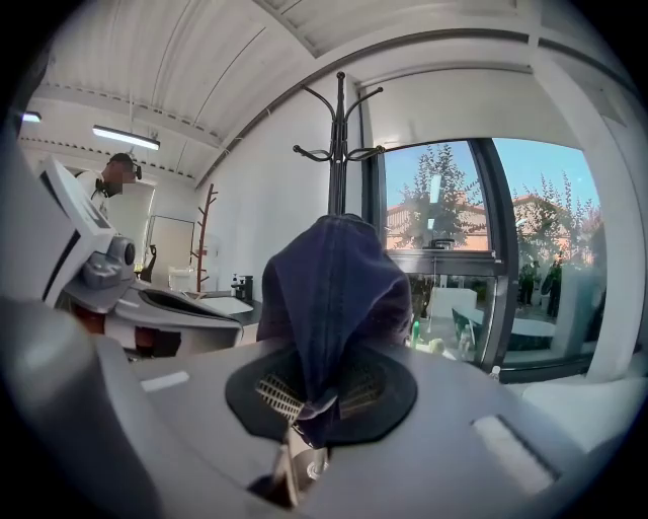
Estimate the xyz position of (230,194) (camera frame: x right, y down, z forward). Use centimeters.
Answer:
(-109.7, -71.9, 151.6)

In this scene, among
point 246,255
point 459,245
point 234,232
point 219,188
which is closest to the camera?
point 459,245

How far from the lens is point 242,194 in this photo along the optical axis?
1.308 meters

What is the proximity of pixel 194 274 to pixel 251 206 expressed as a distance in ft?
4.927

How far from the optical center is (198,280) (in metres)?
1.094

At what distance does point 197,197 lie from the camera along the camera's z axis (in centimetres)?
292.7

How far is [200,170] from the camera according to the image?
2.670 metres

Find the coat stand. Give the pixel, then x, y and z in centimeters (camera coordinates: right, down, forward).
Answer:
(340, 151), at (4.3, -31.1, 39.9)

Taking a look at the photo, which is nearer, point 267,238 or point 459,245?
point 459,245

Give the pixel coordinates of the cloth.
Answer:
[334,294]

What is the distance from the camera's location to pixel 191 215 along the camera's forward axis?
9.436ft

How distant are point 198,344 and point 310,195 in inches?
31.98

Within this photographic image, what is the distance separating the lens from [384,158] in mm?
871

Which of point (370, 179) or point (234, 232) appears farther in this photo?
point (234, 232)

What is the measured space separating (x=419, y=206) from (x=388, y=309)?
2.855ft

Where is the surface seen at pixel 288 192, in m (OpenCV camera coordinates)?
(-0.237, -0.405, 0.900)

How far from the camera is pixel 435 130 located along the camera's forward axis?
58.7 centimetres

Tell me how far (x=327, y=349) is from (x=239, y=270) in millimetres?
1291

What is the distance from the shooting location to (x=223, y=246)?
1428 mm
